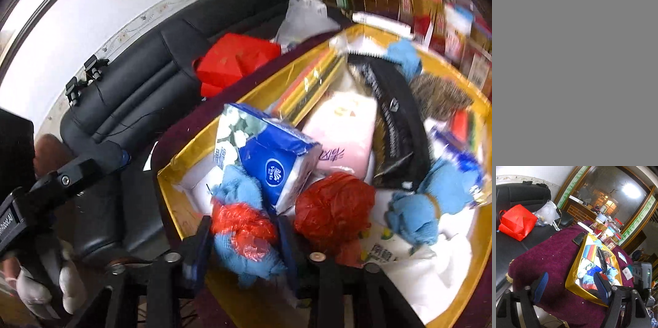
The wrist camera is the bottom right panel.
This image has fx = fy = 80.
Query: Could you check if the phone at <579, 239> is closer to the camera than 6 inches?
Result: No.
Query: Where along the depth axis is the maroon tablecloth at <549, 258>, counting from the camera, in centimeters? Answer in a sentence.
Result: Along the camera's viewing axis, the maroon tablecloth at <549, 258> is 20.5 centimeters out.
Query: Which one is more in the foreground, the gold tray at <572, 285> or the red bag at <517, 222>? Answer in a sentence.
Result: Checking the gold tray at <572, 285> against the red bag at <517, 222>, the one with less depth is the gold tray.
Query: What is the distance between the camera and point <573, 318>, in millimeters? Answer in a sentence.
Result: The distance from the camera to point <573, 318> is 120 millimeters.
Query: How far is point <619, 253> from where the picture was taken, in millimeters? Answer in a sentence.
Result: From the viewpoint of this photo, point <619, 253> is 657 millimeters away.
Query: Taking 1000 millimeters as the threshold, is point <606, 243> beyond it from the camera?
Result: No.
